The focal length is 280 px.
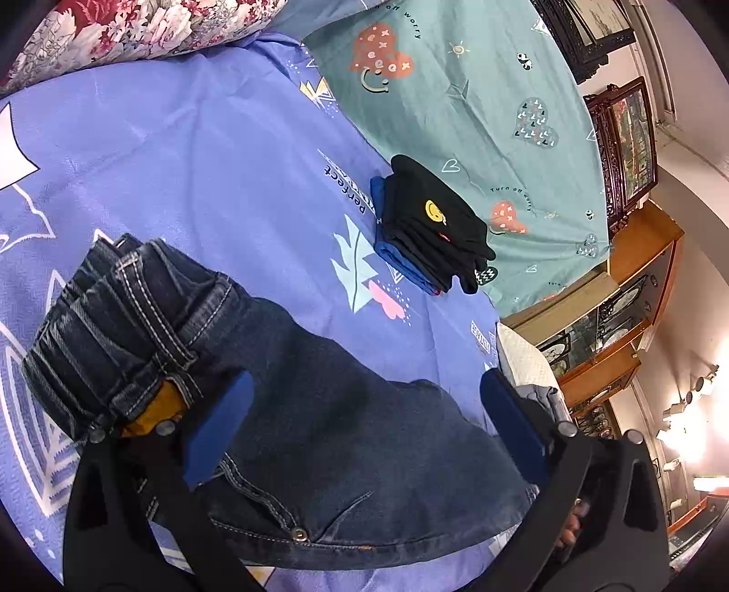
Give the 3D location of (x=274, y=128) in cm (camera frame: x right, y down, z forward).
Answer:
(-12.8, -23.1, 34.0)

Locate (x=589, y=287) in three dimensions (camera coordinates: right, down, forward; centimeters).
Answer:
(109.5, -1.5, 104.5)

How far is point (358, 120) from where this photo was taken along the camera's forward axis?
1.901 feet

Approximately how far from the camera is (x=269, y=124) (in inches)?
13.17

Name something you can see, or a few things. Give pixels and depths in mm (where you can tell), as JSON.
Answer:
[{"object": "floral pillow", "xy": [114, 27]}, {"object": "teal sheet", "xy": [479, 114], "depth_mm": 548}, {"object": "purple-blue bed sheet", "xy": [205, 159], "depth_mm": 225}, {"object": "waistband", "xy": [122, 313], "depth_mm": 75}]

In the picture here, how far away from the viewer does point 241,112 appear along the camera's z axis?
0.30 m

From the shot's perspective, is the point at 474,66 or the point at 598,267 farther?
the point at 598,267

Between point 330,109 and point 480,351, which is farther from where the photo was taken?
point 480,351

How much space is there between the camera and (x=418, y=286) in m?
0.55

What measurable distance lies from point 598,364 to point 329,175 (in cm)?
256.9

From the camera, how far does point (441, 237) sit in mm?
450

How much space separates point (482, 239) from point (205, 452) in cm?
59.9

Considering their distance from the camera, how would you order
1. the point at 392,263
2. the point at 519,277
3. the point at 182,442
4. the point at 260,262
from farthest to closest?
the point at 519,277 > the point at 392,263 > the point at 260,262 > the point at 182,442

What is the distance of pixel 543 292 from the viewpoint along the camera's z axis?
103.2 centimetres

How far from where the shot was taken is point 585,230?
80.3cm

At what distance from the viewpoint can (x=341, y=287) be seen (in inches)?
13.01

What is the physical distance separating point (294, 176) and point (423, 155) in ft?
1.37

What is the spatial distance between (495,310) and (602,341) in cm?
142.9
